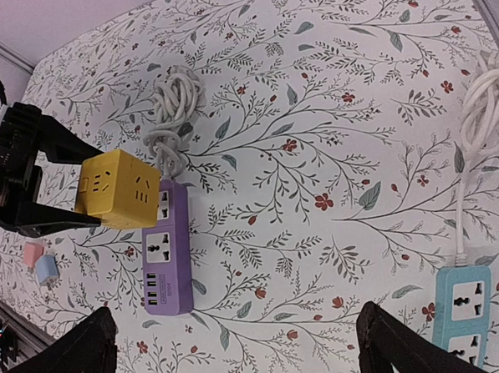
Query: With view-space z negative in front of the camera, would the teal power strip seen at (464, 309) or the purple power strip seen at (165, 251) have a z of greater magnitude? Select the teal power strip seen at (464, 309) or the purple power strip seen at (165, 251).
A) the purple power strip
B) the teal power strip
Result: A
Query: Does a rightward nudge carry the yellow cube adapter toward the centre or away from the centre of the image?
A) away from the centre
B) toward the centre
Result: B
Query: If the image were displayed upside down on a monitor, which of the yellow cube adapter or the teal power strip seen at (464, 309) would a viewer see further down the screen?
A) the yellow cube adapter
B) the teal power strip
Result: A
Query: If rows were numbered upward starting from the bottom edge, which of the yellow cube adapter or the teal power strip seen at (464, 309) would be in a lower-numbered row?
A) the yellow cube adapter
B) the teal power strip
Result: B
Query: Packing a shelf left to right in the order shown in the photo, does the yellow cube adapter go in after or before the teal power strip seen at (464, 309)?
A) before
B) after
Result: A
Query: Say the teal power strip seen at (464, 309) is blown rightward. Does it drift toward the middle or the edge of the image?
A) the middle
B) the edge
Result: B
